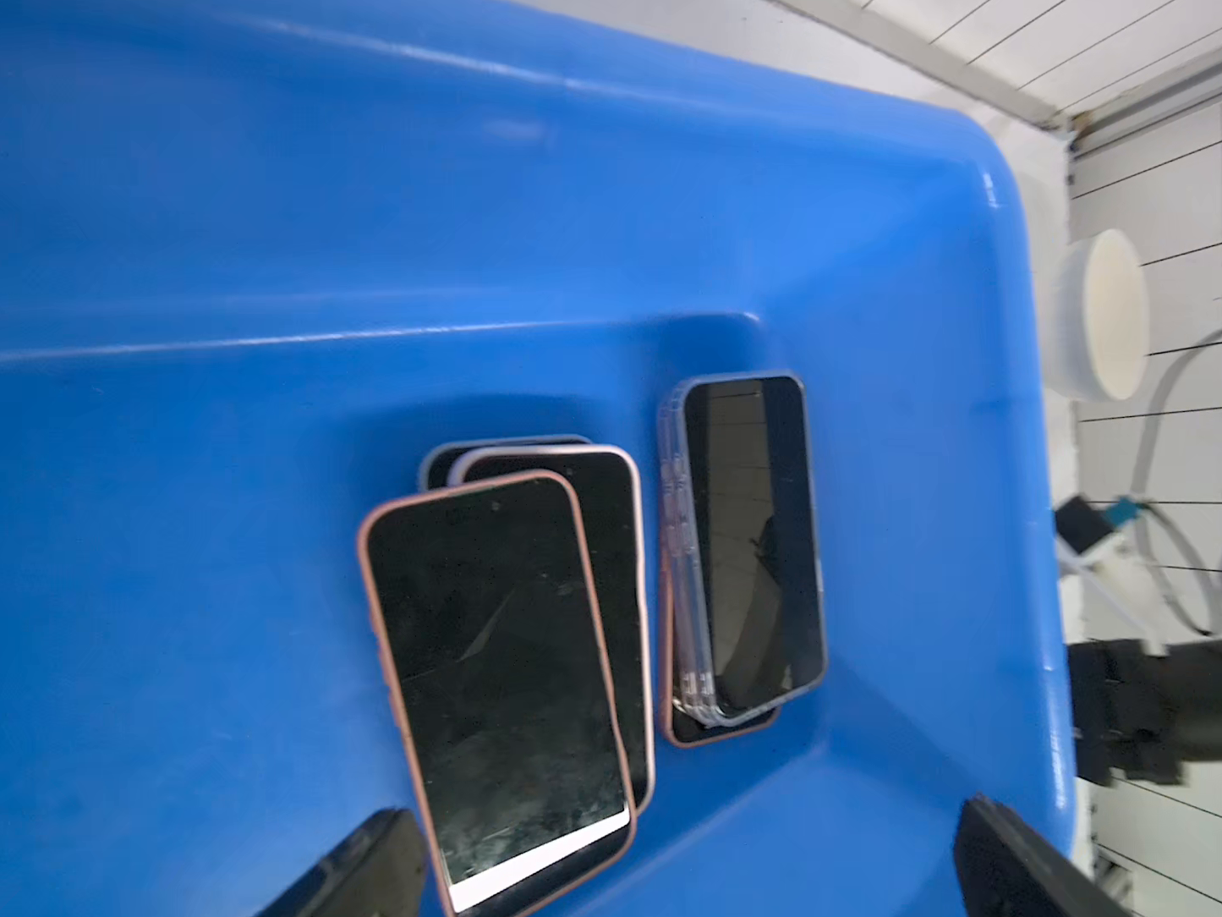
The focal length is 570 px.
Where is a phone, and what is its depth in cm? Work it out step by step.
Position in the image: (478, 575)
Opposite edges: (459, 486), (543, 904)
Span in pixels = √((543 - 459)² + (904 - 486)²) = 426 px
Actual span ≈ 15.0 cm
Depth = focal length · actual span / span in pixels = 570 · 15.0 / 426 = 20.1 cm
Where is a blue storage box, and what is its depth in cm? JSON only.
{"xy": [235, 247], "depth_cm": 14.2}
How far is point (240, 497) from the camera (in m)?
0.187
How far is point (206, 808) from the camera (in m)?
0.185
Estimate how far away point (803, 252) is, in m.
0.242
